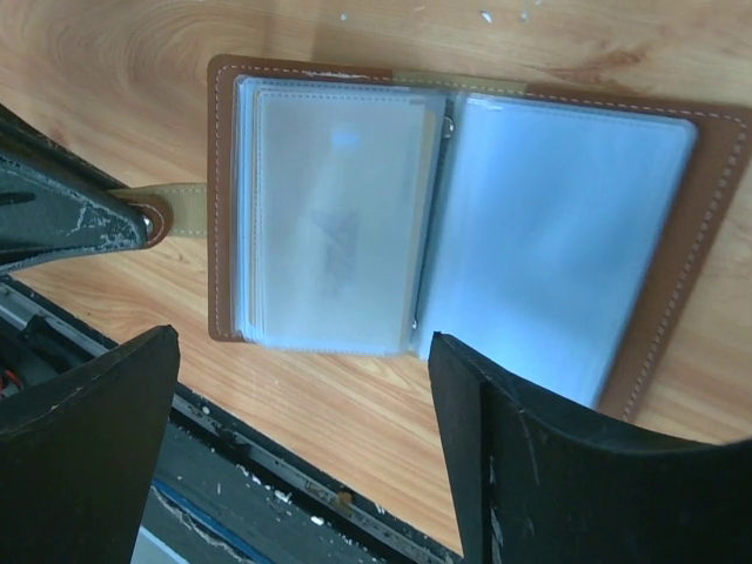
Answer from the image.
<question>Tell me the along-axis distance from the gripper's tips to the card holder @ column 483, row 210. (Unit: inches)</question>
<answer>1.4 in</answer>
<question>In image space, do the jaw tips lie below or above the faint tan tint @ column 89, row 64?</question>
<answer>Below</answer>
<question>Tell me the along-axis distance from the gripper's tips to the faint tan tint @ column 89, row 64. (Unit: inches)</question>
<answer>6.0 in</answer>
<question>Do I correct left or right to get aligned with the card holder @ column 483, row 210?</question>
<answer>Right</answer>
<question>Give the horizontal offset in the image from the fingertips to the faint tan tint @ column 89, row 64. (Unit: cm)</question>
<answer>Left: 10.7 cm</answer>
